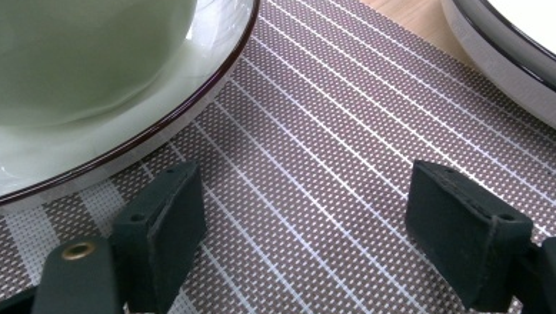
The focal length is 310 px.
- How far does the point at (197, 243) lie from the point of view of this shot in centimetres? No need to be exact. Just the number.
= 10
- Could you tell me how far apart the point at (235, 311) and the point at (398, 239) really are in centimetres? No need to be exact. Just the number.
= 6
- What depth does the camera see the point at (302, 264) at in centimetres? No need to be exact. Just the number.
= 10
- Estimate the camera's range to the point at (398, 239). [centimetres] No need to be exact. Just the number.
= 10
- Between the point at (197, 243) and the point at (176, 157), what's the distance in centimetres? No need to be exact. Just the number.
= 4
- Seen from the camera, which is farther off, the point at (65, 214) or the point at (243, 73)?
= point at (243, 73)
- what depth is the point at (235, 311) at
[centimetres] No need to be exact. Just the number.
= 9
